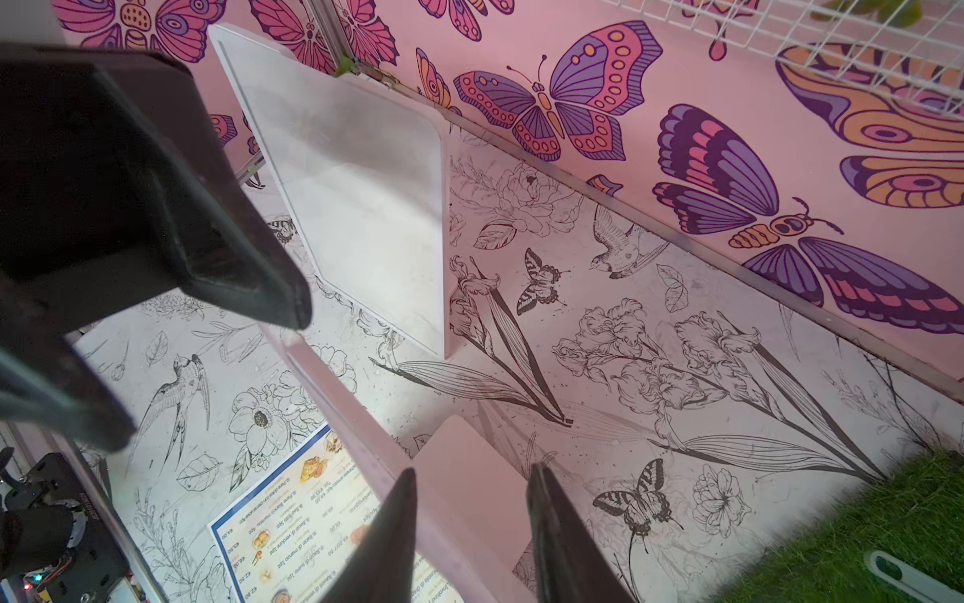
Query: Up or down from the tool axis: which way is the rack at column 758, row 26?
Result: up
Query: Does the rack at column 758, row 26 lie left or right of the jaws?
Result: right
